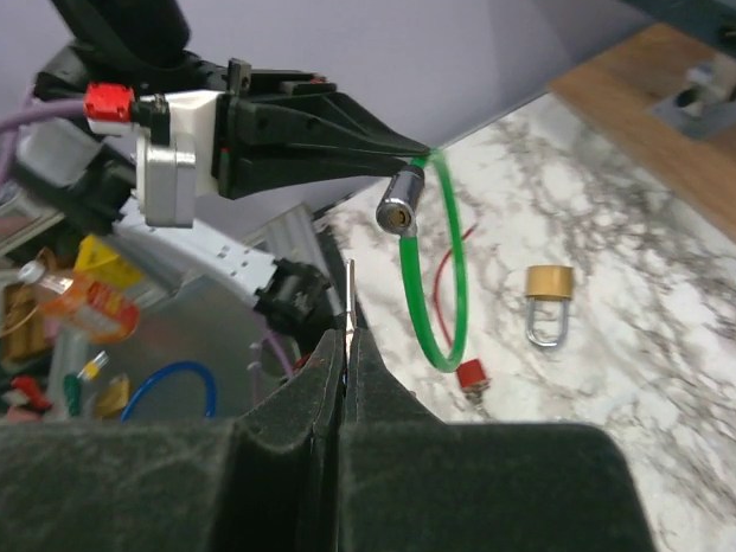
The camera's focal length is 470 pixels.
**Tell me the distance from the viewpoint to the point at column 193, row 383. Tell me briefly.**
74.7 cm or so.

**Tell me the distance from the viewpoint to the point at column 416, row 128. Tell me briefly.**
84.7 cm or so.

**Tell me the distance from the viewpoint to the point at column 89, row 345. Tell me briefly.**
90.5 cm or so.

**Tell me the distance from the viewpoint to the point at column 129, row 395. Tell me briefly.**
78.5 cm or so.

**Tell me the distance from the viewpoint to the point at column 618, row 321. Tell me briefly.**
55.1 cm or so.

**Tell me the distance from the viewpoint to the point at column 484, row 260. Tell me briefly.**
67.2 cm or so.

